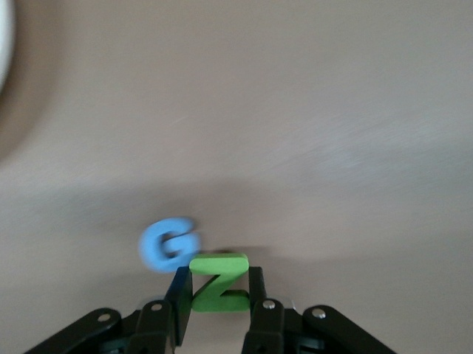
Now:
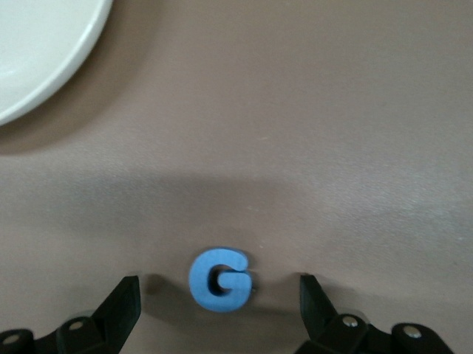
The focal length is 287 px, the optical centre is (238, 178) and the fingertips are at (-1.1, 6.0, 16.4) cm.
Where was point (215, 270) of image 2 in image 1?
[164, 237]
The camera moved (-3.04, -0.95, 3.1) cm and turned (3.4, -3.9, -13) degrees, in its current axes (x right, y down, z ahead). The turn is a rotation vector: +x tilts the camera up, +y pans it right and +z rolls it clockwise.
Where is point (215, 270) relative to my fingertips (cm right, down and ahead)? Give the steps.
Same point in image 1: (164, 237)
Lens distortion: small
Corrected for the turn = (164, 237) rotated by (-3.4, 3.9, 13) degrees = (170, 238)
Parallax in x = 170 − 215 = -45 px
Pixels from centre = 170 − 238 = -68 px
Depth = (focal length × move right − pixels from centre × move ahead) ÷ parallax = (287 × (-3.04) − (-68) × 3.1) ÷ (-45) = (-872.48 − (-210.8)) ÷ (-45) = -661.68 ÷ (-45) = 14.7 cm
Right of the camera = (x − centre x) × depth ÷ focal length = (215 − 238) × 14.7 ÷ 287 = -1.2 cm
Down from the camera = (y − centre y) × depth ÷ focal length = (270 − 178) × 14.7 ÷ 287 = 4.7 cm
From the fingertips = (right, down, depth) − fingertips = (-1.2, 4.7, 14.7) − (-1.1, 6.0, 16.4) = (-0.1, -1.3, -1.7) cm
Between the fingers? maybe
